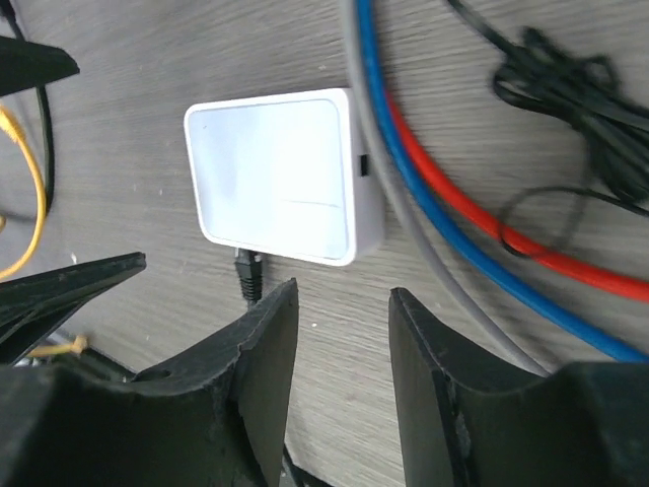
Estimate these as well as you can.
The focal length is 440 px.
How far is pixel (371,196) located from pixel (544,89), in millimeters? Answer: 74 mm.
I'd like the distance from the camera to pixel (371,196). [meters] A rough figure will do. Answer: 0.18 m.
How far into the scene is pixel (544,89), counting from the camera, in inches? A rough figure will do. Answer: 5 in.
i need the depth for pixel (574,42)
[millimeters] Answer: 125 mm.
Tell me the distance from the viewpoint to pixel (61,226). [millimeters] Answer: 436 mm.
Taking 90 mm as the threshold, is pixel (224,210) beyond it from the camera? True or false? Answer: True.
